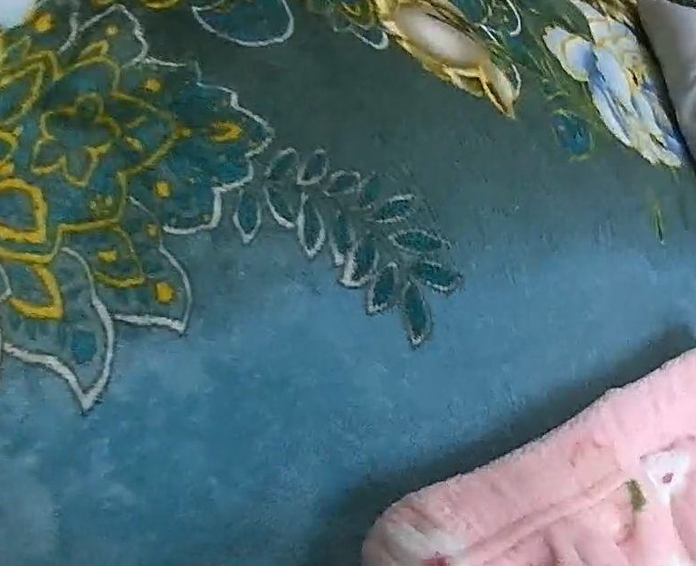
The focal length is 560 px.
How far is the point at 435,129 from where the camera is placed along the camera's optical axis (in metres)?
0.276

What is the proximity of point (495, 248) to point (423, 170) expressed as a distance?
50 millimetres

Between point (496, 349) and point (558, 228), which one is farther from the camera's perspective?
point (558, 228)

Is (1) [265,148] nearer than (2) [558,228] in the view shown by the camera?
Yes

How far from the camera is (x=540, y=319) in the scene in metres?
0.248

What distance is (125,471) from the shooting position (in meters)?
0.148

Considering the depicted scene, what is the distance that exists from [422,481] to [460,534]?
0.150 feet

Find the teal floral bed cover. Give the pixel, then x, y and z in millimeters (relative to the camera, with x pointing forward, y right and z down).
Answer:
[130, 344], at (166, -69, 15)

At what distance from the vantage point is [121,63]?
21.2cm

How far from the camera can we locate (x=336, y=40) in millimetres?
277

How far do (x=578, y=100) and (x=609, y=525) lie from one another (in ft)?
1.021

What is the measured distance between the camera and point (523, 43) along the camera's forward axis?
0.371 metres

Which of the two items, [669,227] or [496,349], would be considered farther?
[669,227]

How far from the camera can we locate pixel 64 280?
0.544 ft

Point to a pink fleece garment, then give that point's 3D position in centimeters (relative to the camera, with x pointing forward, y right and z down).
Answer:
(665, 553), at (19.5, 14.0, 11.6)

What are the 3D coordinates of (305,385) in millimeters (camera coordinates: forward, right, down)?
(184, -14, 34)

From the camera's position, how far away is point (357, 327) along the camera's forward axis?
0.666ft

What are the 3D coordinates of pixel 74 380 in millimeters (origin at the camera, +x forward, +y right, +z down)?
(154, -84, 23)

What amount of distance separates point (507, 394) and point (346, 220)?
97mm
